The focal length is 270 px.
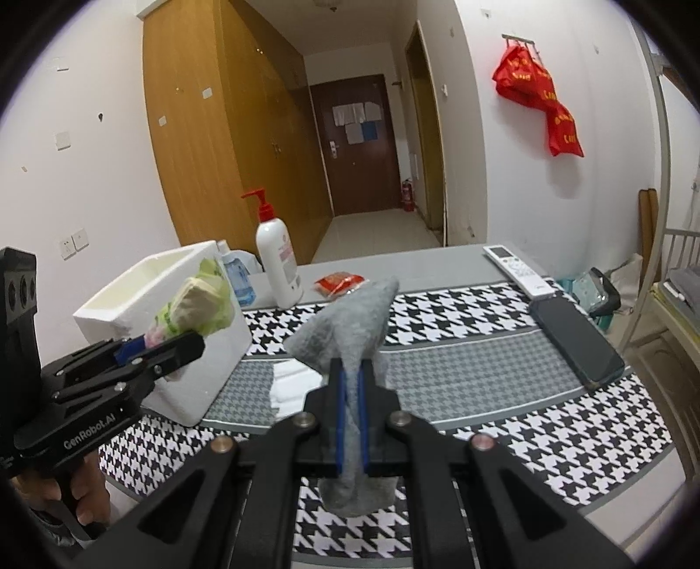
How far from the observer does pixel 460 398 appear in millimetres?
239

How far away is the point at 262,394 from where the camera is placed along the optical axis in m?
0.289

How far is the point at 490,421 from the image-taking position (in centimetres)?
20.8

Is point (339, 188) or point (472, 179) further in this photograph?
point (339, 188)

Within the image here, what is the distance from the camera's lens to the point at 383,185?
3614 millimetres

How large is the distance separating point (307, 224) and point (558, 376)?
2559 mm

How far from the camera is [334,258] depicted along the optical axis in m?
2.544

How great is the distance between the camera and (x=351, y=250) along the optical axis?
2644mm

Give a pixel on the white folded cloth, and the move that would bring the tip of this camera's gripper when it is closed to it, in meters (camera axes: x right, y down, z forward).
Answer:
[290,385], offset (-0.069, 0.063, 0.158)

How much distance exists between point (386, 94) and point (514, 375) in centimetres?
390.8

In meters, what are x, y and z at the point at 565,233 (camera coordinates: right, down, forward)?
(1.251, -0.376, 1.152)

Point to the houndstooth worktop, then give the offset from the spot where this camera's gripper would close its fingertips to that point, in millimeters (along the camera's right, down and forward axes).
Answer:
[503, 420], offset (143, 80, 75)

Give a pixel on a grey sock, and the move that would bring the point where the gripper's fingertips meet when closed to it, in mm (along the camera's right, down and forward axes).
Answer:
(350, 324), offset (-1, -24, -7)

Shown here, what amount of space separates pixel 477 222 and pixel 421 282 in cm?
115.6

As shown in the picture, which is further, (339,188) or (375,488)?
(339,188)

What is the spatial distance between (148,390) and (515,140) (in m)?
1.483

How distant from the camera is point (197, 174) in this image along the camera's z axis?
4.130 ft

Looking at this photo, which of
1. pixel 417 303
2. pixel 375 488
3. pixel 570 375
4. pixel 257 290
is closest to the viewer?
pixel 375 488

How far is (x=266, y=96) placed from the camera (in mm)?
1568

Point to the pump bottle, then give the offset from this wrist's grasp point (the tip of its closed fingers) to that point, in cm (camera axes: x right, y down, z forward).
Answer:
(277, 258), offset (-11.3, -9.6, 26.8)

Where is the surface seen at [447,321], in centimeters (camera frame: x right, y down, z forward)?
(13.1, 3.2, 34.6)
